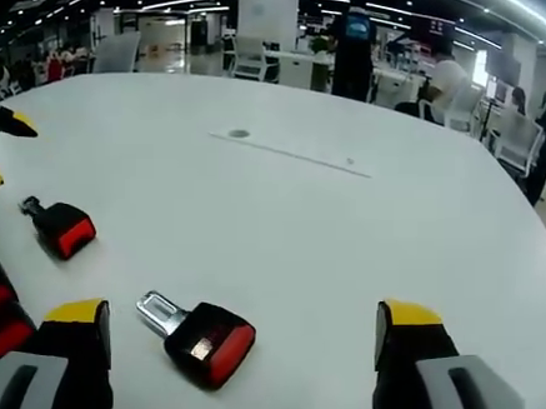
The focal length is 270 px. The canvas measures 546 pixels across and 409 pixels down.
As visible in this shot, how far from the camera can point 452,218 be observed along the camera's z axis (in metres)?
0.355

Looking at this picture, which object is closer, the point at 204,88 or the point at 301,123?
the point at 301,123

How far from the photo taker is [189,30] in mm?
5048

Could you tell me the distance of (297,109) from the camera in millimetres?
767

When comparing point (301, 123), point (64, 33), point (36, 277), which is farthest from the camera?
point (64, 33)

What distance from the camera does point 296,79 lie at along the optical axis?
10.569 feet

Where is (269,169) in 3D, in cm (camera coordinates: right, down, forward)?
(-0.5, -5.5, 41.5)

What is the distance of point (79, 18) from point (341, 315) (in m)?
7.414

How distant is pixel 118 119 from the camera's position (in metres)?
0.580

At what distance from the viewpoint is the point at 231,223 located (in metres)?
0.295

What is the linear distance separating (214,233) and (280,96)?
0.747m

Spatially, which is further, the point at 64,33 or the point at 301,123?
the point at 64,33

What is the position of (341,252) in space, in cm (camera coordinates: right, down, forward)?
(7.5, 5.1, 27.6)

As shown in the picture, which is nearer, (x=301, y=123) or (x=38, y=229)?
(x=38, y=229)

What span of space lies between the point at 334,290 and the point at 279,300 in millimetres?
53

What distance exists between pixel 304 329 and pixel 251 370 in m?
0.054

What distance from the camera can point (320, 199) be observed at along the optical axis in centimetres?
35.5

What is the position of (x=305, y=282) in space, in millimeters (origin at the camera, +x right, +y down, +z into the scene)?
(31, 71, 237)

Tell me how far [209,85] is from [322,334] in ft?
3.413

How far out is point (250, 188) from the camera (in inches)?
14.23

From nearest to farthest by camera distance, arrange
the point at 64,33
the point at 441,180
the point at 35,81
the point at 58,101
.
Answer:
1. the point at 441,180
2. the point at 58,101
3. the point at 35,81
4. the point at 64,33

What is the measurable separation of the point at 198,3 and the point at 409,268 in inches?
279.96

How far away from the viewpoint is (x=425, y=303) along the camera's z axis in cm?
22.2
